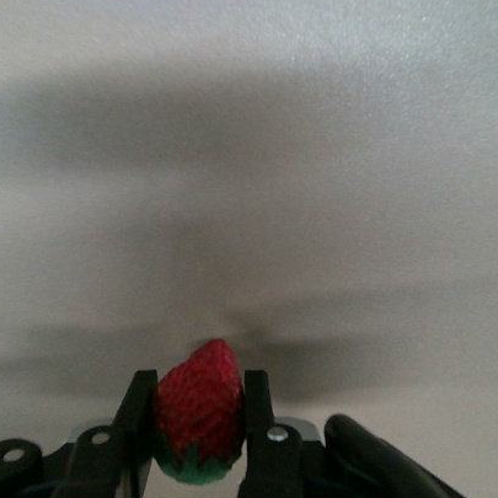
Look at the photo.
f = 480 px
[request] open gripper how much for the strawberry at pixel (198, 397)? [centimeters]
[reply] 2.6
